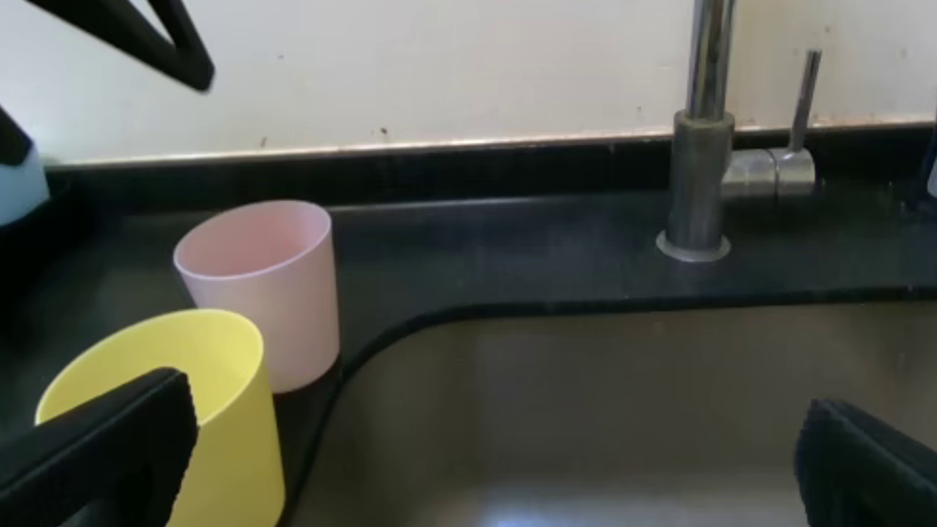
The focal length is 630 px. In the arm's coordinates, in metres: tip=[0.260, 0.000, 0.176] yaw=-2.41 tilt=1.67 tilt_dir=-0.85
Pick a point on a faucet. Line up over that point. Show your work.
Faucet: at (718, 41)
Going straight down, the gripper lands: below the picture
Error right in the picture ≈ 0.107 m
Error up in the picture ≈ 0.305 m
Picture right, in the arm's axes = (cos(yaw), sin(yaw)) = (cos(-2.41), sin(-2.41)) = (-0.744, -0.668)
Picture up, in the arm's axes = (-sin(yaw), cos(yaw)) = (0.668, -0.744)
Move = error right × picture right + error up × picture up = 0.107 × (-0.744, -0.668) + 0.305 × (0.668, -0.744) = (0.124, -0.298) m
Target = tip + move = (0.260, 0.000) + (0.124, -0.298) = (0.384, -0.298) m
Length of the move = √(0.124² + (-0.298)²) = 0.323 m
Lined up before the move (within 0.02 m)? 0.323 ≥ 0.02, so no
